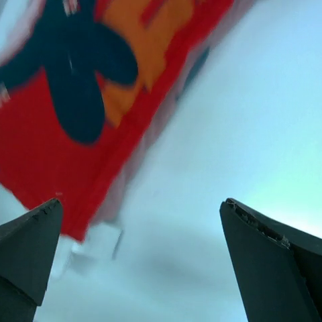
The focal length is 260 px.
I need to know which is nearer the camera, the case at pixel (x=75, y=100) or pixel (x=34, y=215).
pixel (x=34, y=215)
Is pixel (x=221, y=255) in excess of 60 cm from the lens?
no
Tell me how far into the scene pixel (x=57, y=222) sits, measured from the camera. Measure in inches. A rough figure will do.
5 in
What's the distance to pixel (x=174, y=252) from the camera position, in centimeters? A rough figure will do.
39 cm
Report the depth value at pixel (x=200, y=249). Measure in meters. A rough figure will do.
0.38 m
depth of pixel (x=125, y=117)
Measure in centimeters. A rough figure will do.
34 cm
